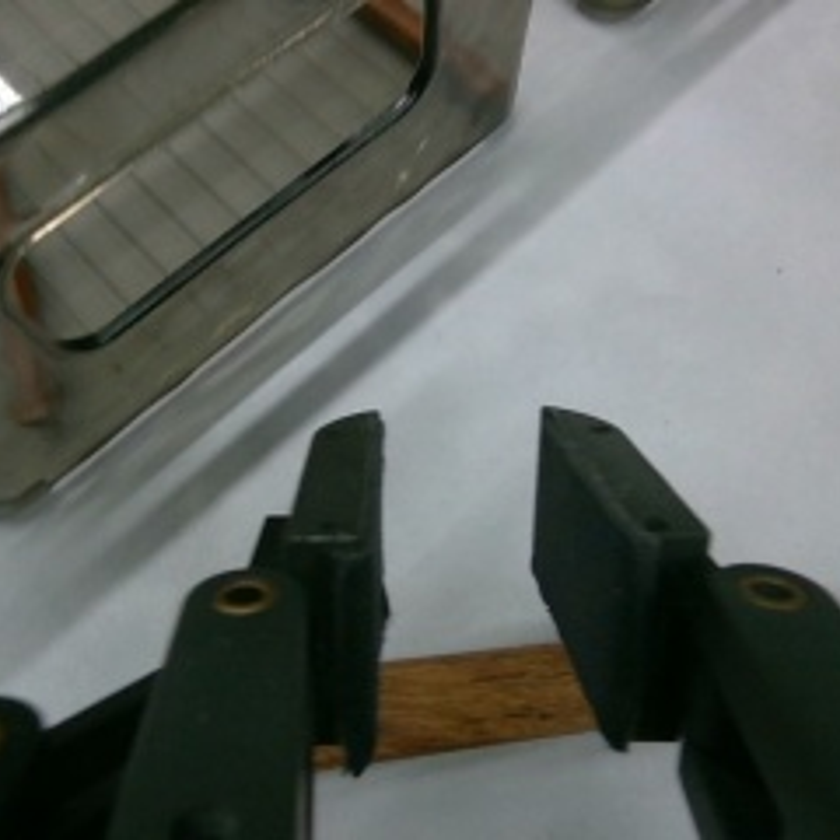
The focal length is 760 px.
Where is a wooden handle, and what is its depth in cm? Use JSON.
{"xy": [488, 698], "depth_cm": 13.2}
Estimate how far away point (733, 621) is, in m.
0.067
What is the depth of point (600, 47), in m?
0.187
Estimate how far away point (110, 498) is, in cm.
14.9
